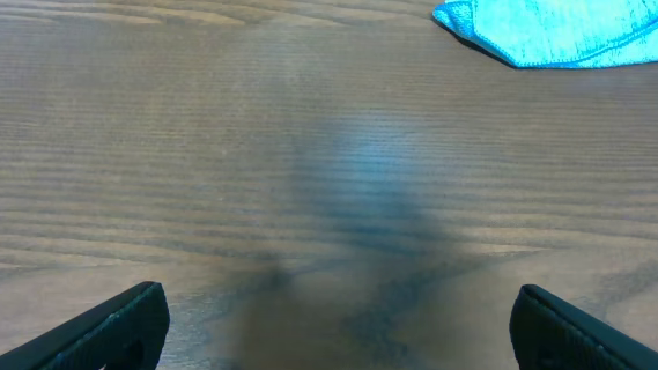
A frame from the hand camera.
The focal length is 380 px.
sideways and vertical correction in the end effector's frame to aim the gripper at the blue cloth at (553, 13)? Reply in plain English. In the end effector's frame, pointing the fingers straight at the blue cloth at (553, 13) calls for a shift of 16.9 centimetres to the right and 5.4 centimetres up.
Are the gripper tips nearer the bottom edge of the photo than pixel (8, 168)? Yes.
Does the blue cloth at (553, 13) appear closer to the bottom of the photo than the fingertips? No.
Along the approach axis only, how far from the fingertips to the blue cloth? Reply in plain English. Only counting the approach direction, the blue cloth is forward of the fingertip plane by 24.2 centimetres.
